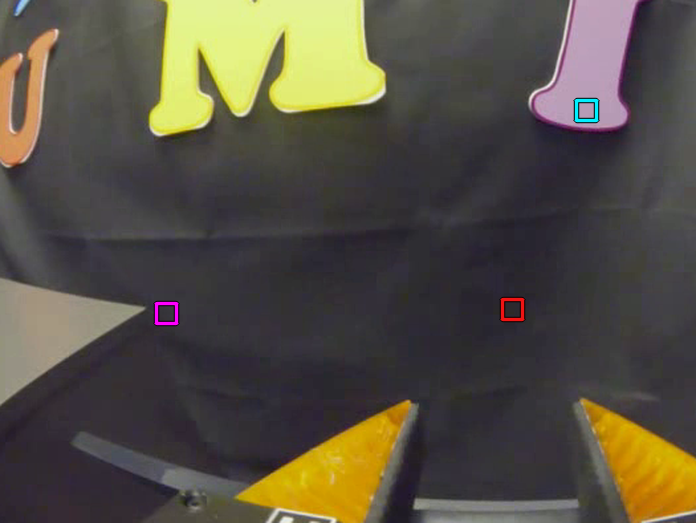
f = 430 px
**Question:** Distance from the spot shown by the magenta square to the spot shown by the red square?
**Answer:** Somewhere around 58.3 centimeters.

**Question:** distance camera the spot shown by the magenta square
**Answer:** Around 70.8 centimeters.

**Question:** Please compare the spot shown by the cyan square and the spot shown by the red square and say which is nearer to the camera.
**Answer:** Pretty sure it's the spot shown by the cyan square.

